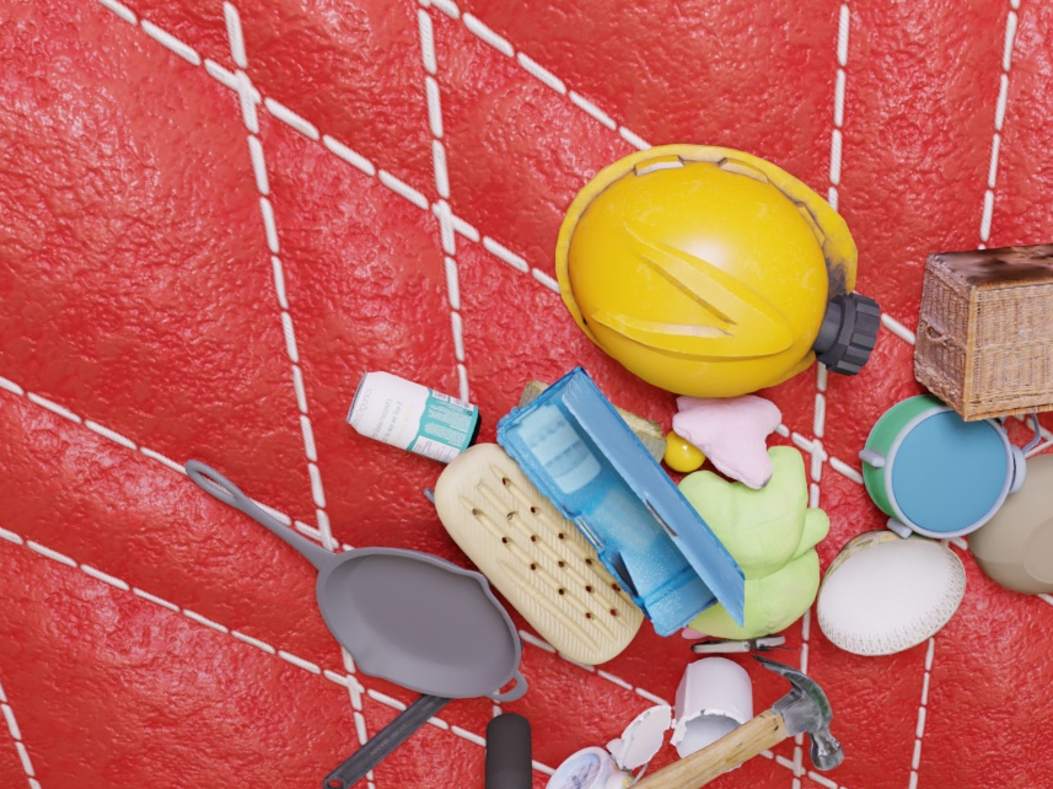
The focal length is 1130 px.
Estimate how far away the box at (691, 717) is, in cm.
107.9
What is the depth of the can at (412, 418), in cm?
93.5
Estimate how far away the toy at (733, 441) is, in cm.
96.5
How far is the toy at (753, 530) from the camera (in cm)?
102.1
